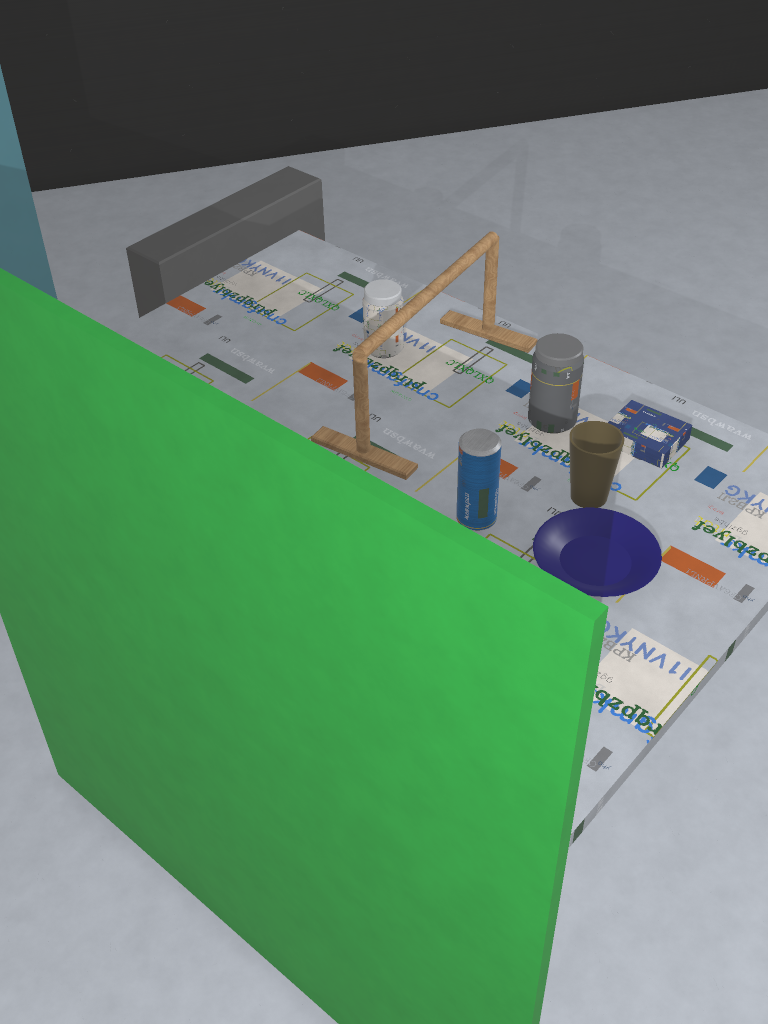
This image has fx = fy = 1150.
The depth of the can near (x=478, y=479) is 1.43 m.
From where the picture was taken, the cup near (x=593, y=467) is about 1.47 m away.
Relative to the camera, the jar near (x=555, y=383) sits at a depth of 1.58 m.
